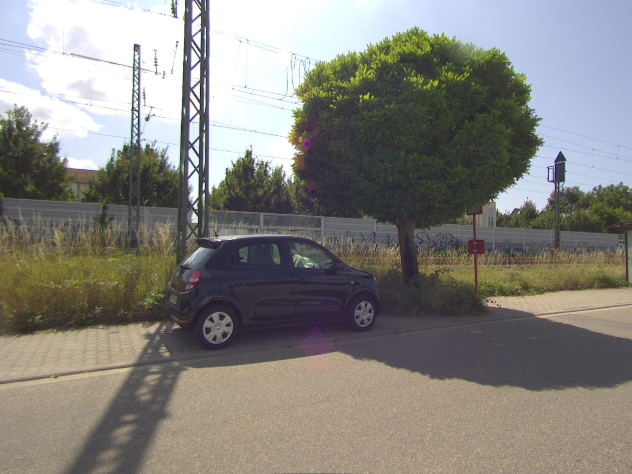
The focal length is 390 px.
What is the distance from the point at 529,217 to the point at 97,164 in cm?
7771

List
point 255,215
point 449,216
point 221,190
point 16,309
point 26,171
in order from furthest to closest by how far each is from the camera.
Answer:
point 221,190
point 255,215
point 26,171
point 449,216
point 16,309

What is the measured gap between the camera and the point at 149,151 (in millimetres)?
28854

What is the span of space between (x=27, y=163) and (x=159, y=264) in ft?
69.0

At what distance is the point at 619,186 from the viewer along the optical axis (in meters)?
71.6

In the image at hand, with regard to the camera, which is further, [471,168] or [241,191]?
[241,191]

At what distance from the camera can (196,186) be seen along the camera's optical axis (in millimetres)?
9586

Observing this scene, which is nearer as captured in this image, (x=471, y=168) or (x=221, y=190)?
(x=471, y=168)

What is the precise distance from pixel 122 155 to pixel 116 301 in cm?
2134

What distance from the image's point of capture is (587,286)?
47.7 feet

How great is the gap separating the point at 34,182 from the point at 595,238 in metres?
58.9

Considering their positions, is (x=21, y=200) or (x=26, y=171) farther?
(x=26, y=171)

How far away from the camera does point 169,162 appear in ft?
96.0

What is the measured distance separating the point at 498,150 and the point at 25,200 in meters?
23.9

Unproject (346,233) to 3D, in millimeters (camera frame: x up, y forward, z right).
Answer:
(254, 31294, 2442)

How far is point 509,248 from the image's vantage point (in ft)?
135

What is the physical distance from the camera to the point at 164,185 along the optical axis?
27.2 meters

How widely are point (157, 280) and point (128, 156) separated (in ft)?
69.7

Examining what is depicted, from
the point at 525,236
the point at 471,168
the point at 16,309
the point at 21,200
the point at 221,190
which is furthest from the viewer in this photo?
the point at 525,236

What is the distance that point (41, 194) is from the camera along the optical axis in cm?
2450

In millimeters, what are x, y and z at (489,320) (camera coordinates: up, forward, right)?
(-1628, 7894, 3544)

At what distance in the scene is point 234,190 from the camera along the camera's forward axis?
94.7 feet

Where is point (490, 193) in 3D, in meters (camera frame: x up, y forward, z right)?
(0.90, 8.41, 3.79)
